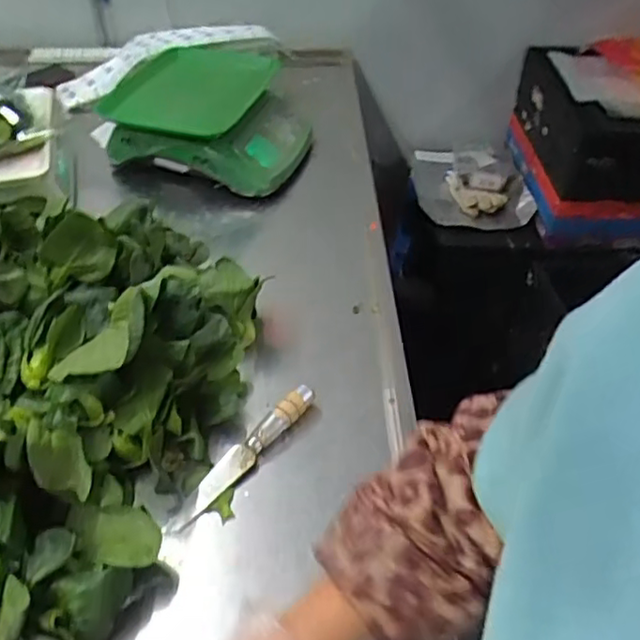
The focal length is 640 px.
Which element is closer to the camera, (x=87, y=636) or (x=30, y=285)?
(x=87, y=636)

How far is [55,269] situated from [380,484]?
433mm

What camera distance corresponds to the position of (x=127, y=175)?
1023 mm

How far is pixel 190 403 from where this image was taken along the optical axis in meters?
0.667

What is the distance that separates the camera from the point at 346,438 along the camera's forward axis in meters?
0.695

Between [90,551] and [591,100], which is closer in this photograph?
[90,551]

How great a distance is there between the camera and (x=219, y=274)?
731mm

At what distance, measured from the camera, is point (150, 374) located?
2.123 ft

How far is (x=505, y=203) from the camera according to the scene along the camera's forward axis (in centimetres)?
135.7

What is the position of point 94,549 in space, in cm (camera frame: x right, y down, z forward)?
(-18.7, 19.0, 53.3)

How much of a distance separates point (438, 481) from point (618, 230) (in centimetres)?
103.8

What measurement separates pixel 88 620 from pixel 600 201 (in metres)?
1.144

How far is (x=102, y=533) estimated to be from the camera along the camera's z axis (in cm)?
54.6

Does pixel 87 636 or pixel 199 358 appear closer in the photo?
pixel 87 636

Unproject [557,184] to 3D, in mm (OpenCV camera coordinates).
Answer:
(445, -254, 1204)

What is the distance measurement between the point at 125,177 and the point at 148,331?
482mm

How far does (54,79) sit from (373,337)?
39.74 inches

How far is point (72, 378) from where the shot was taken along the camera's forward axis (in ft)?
1.790

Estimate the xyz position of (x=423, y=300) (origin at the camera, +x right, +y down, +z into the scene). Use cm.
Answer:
(20.6, -3.8, 127.5)

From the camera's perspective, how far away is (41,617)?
18.74 inches

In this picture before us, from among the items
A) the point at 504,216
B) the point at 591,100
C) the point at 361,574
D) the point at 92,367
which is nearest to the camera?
the point at 361,574

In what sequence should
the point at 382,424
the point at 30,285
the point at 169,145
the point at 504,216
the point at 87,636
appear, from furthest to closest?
1. the point at 504,216
2. the point at 169,145
3. the point at 382,424
4. the point at 30,285
5. the point at 87,636

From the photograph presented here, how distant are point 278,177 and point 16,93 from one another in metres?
0.422
